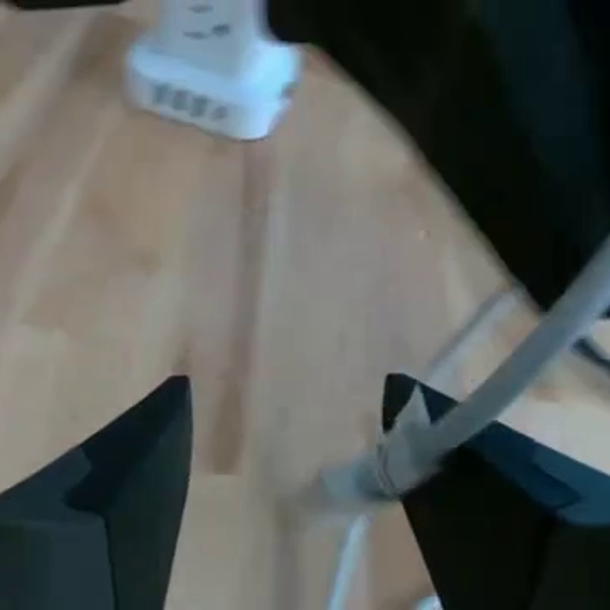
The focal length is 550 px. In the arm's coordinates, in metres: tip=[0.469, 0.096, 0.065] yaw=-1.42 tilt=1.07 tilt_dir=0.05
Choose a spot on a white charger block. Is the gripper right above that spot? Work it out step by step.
White charger block: at (212, 75)
Where the gripper would land: (228, 530)
Error right in the image ≈ -0.017 m
Error up in the image ≈ 0.219 m
Image right, in the arm's axes = (cos(yaw), sin(yaw)) = (cos(-1.42), sin(-1.42)) = (0.150, -0.989)
Image up, in the arm's axes = (-sin(yaw), cos(yaw)) = (0.989, 0.150)
Move = error right × image right + error up × image up = -0.017 × (0.150, -0.989) + 0.219 × (0.989, 0.150) = (0.214, 0.050) m
Goal = tip + move = (0.469, 0.096) + (0.214, 0.050) = (0.683, 0.146) m
Distance to move = √(0.214² + 0.050²) = 0.220 m
Lined up (within 0.02 m)? 0.220 ≥ 0.02, so no
